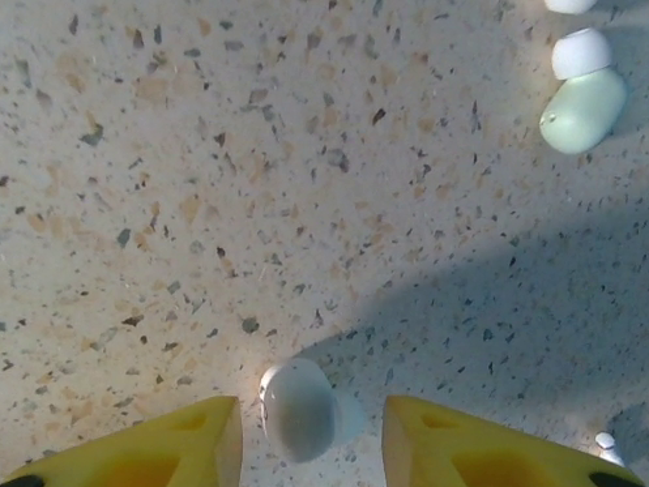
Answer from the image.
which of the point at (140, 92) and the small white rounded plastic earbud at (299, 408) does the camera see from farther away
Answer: The small white rounded plastic earbud at (299, 408), it's more distant.
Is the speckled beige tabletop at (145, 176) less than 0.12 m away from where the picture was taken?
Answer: Yes
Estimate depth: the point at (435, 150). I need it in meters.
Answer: It's about 0.111 m away.
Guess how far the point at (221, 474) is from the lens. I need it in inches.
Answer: About 2.9 in from the camera.
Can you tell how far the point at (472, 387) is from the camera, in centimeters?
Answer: It's 14.4 cm away.
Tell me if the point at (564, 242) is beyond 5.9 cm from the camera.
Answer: Yes
